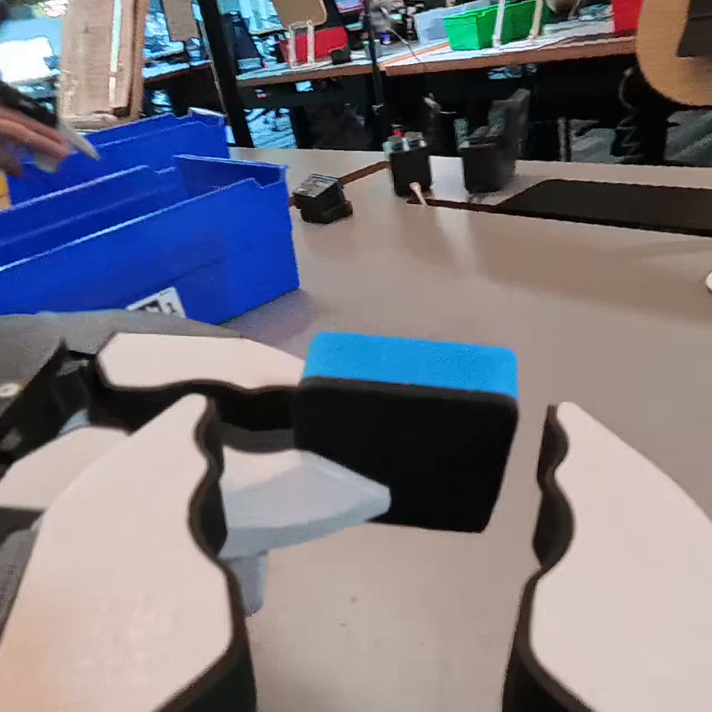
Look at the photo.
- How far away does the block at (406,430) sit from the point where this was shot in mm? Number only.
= 138
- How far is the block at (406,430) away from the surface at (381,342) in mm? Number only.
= 22
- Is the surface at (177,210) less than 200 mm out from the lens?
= No.
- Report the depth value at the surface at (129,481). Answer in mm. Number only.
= 99
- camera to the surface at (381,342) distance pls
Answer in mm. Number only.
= 146
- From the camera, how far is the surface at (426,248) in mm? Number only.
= 632
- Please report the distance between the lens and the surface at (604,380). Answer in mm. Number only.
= 368
